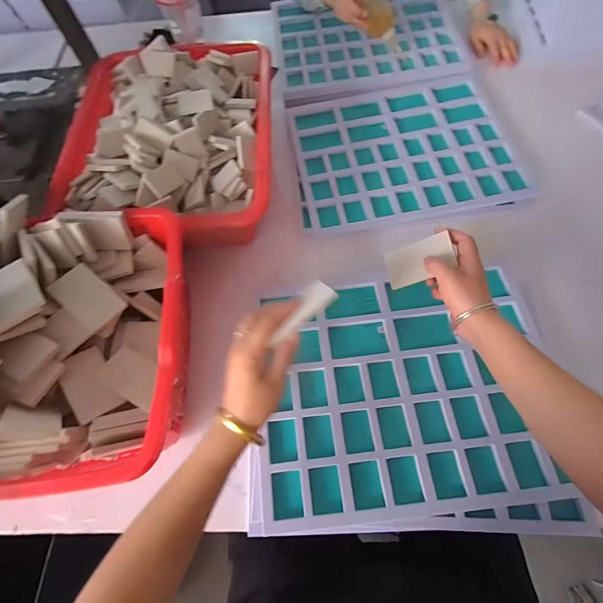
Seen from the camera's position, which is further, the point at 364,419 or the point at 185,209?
the point at 185,209

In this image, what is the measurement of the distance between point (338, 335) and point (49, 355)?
0.383m

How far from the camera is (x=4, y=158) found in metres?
0.646

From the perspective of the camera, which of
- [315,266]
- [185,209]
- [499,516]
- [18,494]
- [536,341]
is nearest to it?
[18,494]

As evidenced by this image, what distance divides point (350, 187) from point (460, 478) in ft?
1.694

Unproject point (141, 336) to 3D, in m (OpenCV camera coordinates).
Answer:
(-0.224, 0.049, 0.473)

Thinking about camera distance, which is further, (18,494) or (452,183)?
(452,183)

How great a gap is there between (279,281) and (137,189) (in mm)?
273

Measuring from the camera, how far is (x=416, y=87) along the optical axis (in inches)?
29.41

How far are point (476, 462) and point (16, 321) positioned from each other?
23.07 inches

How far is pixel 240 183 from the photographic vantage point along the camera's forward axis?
56.6 centimetres

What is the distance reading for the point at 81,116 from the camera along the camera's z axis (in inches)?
24.34

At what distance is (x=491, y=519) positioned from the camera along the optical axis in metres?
0.423

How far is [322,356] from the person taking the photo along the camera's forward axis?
51.4 centimetres

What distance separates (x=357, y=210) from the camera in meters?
0.637

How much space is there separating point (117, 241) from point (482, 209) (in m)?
0.618

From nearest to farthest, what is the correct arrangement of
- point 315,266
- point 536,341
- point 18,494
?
point 18,494 < point 536,341 < point 315,266

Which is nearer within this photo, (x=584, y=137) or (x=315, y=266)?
(x=315, y=266)

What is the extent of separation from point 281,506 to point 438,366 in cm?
28.8

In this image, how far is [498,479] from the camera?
43.0cm

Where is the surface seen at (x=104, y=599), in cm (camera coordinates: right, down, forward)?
(-15.4, 23.4, 26.5)

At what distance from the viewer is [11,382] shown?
37.6 cm

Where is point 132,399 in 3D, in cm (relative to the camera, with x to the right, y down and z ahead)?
(-21.7, 12.6, 43.3)
